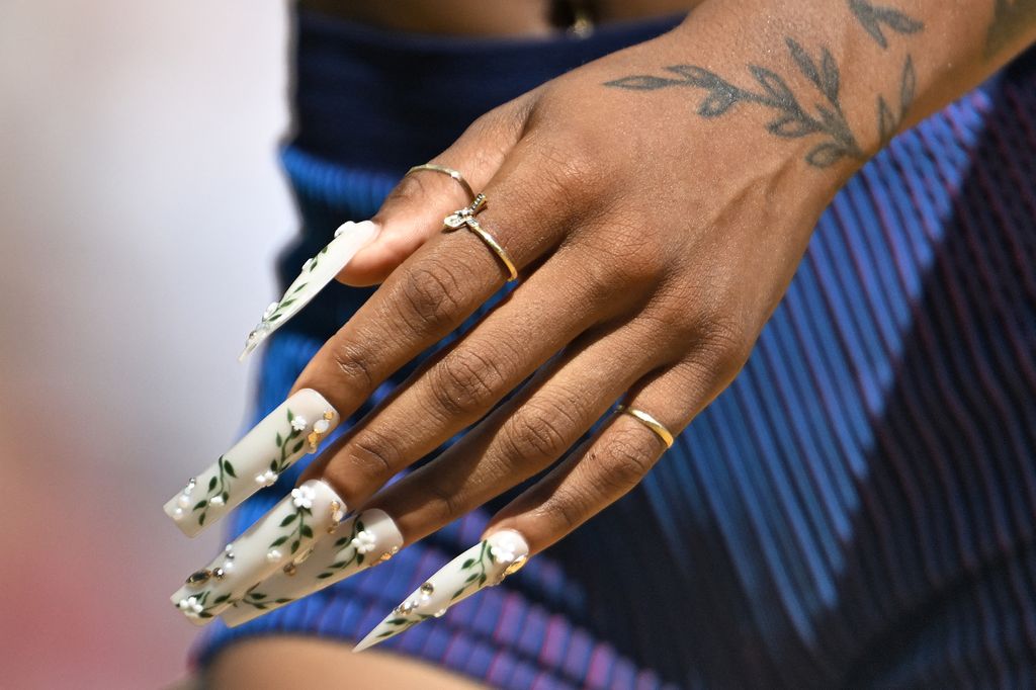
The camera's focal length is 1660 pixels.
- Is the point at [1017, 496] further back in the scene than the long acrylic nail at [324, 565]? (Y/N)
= Y.
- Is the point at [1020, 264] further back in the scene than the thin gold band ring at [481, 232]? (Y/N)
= Y.
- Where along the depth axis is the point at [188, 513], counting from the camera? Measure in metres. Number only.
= 0.366
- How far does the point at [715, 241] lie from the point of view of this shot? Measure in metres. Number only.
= 0.361
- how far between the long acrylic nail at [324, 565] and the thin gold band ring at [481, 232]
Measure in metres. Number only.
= 0.085
